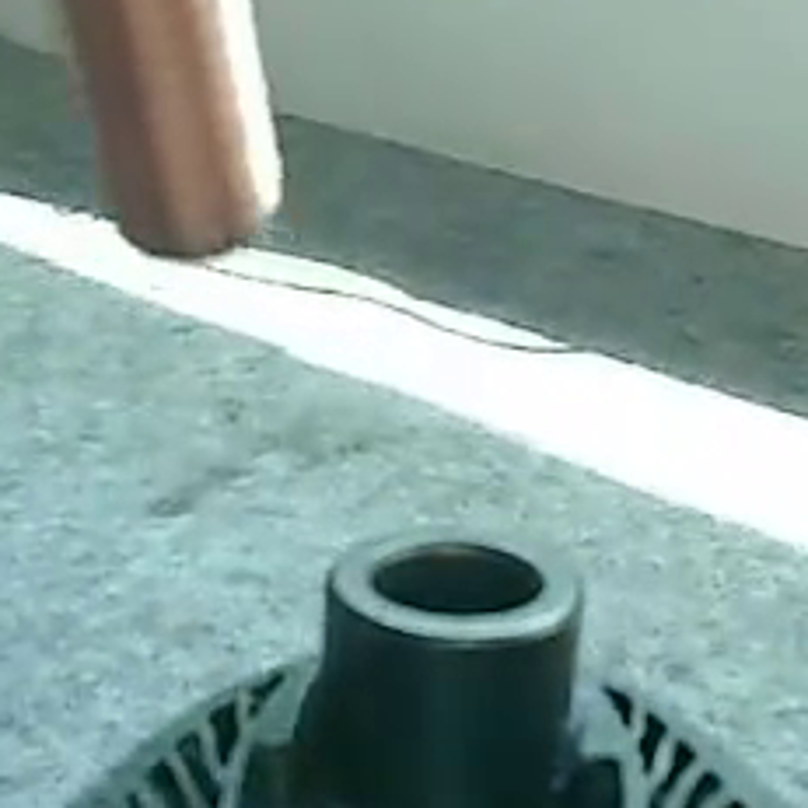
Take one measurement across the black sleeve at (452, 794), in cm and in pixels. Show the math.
Actual size ≈ 2.0 cm
Edges: (292, 784), (557, 802)
Apparent size = √((557 - 292)² + (802 - 784)²) = 266 px
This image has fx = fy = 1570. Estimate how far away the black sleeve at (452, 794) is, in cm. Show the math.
Depth = focal length · actual size / apparent size = 1570 · 2.0 / 266 = 11.8 cm
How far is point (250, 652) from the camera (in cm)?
33.9
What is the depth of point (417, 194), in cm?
55.7
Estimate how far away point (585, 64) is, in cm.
54.1
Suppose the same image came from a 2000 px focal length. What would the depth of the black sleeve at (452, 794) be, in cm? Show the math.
Depth = focal length · actual size / apparent size = 2000 · 2.0 / 266 = 15.0 cm
